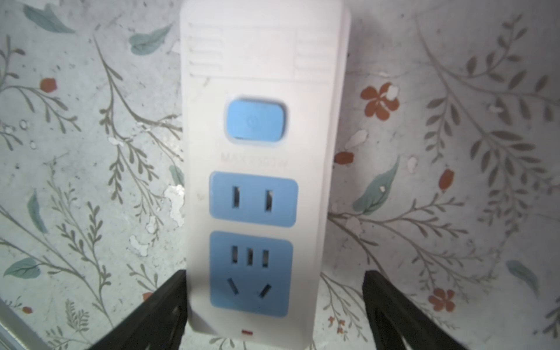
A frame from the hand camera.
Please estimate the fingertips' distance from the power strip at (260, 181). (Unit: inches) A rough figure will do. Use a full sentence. The distance separating the power strip at (260, 181) from the fingertips is 2 inches.
